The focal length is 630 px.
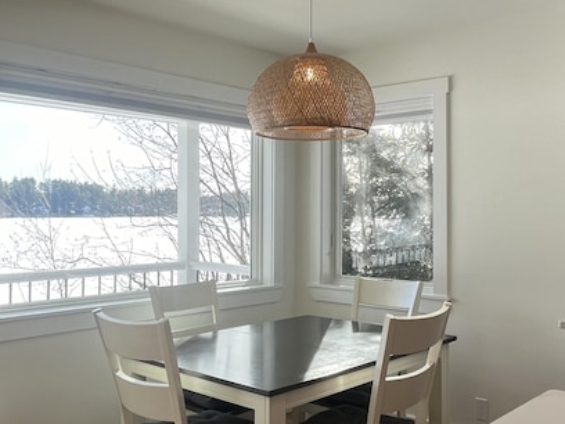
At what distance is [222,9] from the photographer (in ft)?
10.5

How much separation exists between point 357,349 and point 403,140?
1657 mm

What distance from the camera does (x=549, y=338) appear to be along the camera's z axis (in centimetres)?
308

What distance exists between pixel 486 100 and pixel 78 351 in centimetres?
244

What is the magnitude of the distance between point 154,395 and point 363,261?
212 centimetres

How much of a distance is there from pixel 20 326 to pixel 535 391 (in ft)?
8.14

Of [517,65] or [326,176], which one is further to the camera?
[326,176]

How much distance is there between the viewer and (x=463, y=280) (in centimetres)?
342

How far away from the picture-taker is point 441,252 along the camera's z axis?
349 cm

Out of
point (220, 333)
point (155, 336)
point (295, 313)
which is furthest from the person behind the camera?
point (295, 313)

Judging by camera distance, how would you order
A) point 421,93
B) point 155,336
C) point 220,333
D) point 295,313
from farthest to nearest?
1. point 295,313
2. point 421,93
3. point 220,333
4. point 155,336

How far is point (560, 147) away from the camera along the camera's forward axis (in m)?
3.02

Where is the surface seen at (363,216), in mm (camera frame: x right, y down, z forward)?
(527, 30, 4048)

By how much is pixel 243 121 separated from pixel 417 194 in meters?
1.17

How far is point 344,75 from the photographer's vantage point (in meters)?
2.37

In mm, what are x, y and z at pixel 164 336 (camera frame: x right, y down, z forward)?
(-375, 395, 2062)

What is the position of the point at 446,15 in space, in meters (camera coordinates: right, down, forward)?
(0.87, -1.04, 3.24)

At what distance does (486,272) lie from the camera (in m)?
3.32

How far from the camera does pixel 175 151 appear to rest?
381 cm

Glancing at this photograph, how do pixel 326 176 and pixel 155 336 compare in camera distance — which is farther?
pixel 326 176

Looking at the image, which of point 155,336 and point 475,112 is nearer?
point 155,336

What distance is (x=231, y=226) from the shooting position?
4073 millimetres

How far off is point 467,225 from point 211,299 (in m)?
1.44
